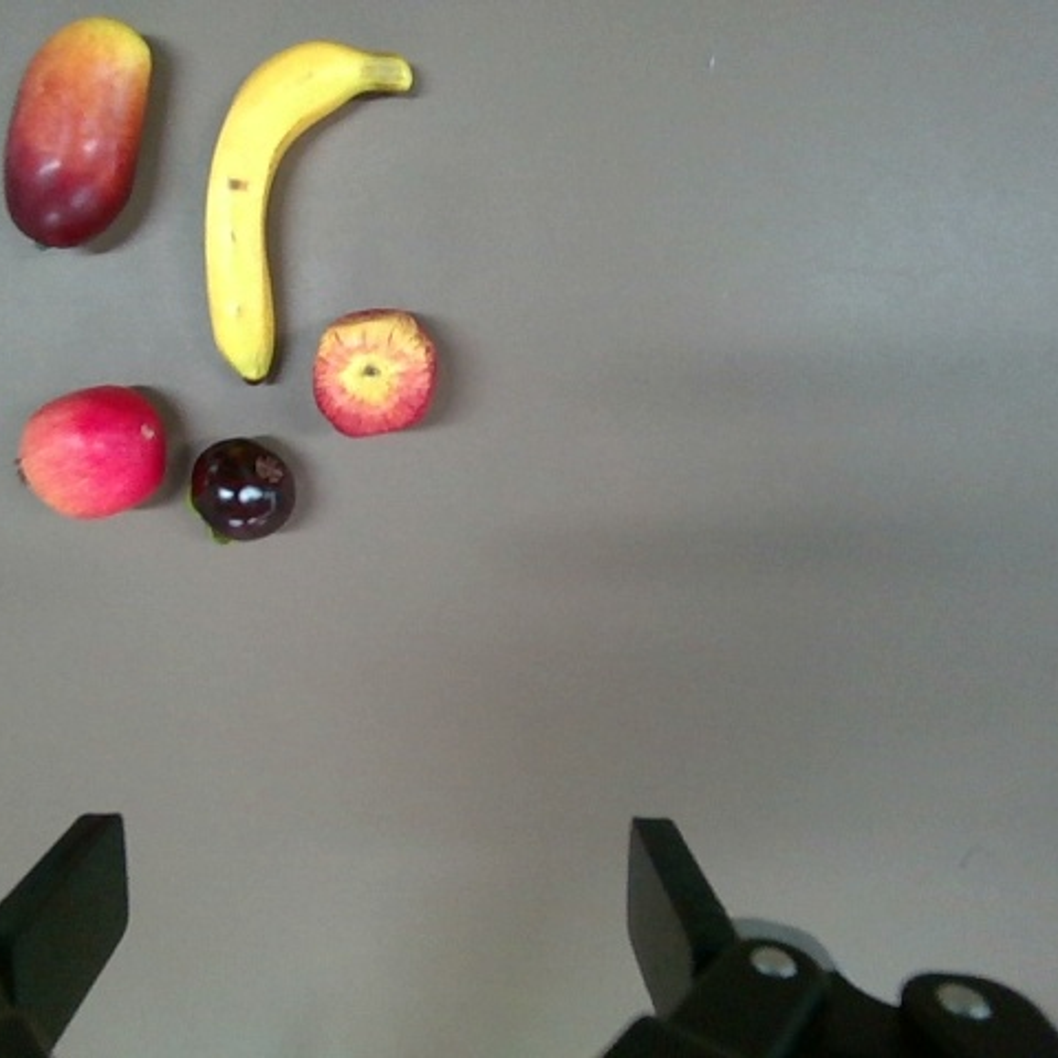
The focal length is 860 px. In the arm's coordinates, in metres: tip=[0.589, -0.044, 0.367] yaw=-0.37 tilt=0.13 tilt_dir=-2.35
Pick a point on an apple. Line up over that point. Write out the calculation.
Apple: at (375, 358)
Spot straight below the gripper: (445, 512)
Offset right in the image ≈ -0.032 m
Offset up in the image ≈ 0.094 m
Image right, in the arm's axes = (cos(yaw), sin(yaw)) = (cos(-0.37), sin(-0.37)) = (0.932, -0.362)
Image up, in the arm's axes = (-sin(yaw), cos(yaw)) = (0.362, 0.932)
Move = offset right · image right + offset up · image up = -0.032 · (0.932, -0.362) + 0.094 · (0.362, 0.932) = (0.004, 0.099) m
Target = tip + move = (0.589, -0.044) + (0.004, 0.099) = (0.593, 0.055) m
Length of the move = √(0.004² + 0.099²) = 0.099 m
Already lined up (within 0.02 m)? 0.099 ≥ 0.02, so no
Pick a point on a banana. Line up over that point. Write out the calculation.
Banana: at (307, 78)
Spot straight below the gripper: (445, 512)
Offset right in the image ≈ -0.066 m
Offset up in the image ≈ 0.238 m
Image right, in the arm's axes = (cos(yaw), sin(yaw)) = (cos(-0.37), sin(-0.37)) = (0.932, -0.362)
Image up, in the arm's axes = (-sin(yaw), cos(yaw)) = (0.362, 0.932)
Move = offset right · image right + offset up · image up = -0.066 · (0.932, -0.362) + 0.238 · (0.362, 0.932) = (0.025, 0.246) m
Target = tip + move = (0.589, -0.044) + (0.025, 0.246) = (0.614, 0.202) m
Length of the move = √(0.025² + 0.246²) = 0.247 m
Already lined up (within 0.02 m)? 0.247 ≥ 0.02, so no
